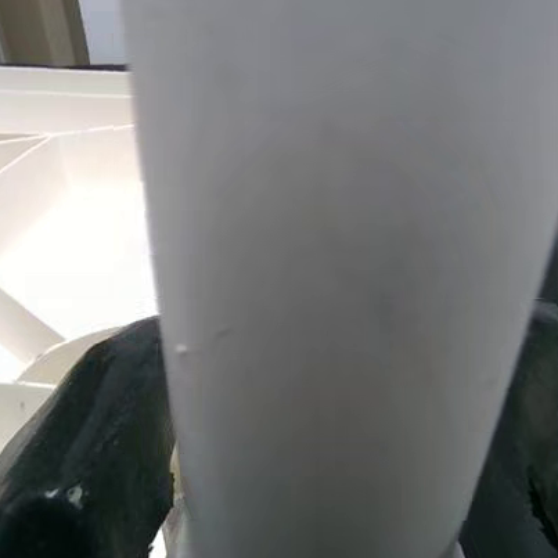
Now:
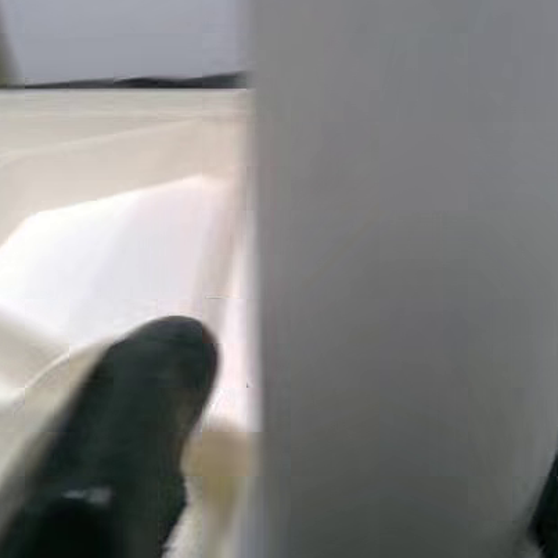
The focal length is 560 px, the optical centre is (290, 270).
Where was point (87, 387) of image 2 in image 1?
on the gripper
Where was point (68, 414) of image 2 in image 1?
on the gripper
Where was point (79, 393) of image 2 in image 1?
on the gripper
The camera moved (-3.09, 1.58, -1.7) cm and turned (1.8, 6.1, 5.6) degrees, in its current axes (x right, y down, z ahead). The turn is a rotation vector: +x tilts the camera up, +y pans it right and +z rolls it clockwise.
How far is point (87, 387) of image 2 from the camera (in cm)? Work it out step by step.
Match in image 1: it moves with the camera, so can't triangulate
Depth ≈ 7.0 cm
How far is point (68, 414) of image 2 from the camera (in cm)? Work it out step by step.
Match in image 1: it moves with the camera, so can't triangulate
Depth ≈ 6.5 cm
